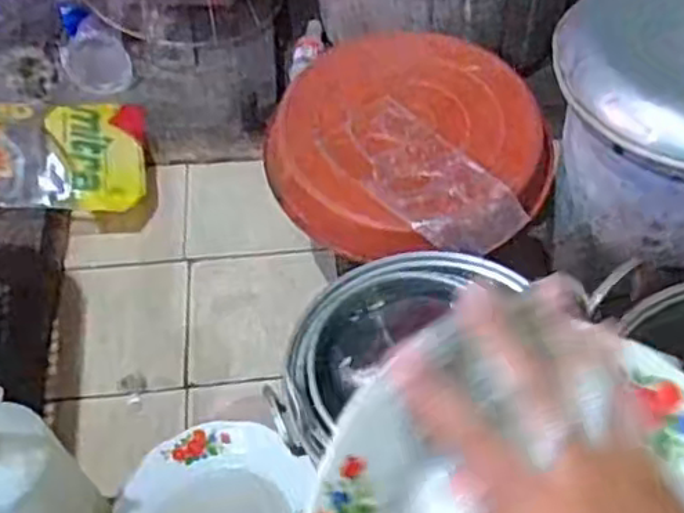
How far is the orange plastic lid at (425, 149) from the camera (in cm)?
93.8
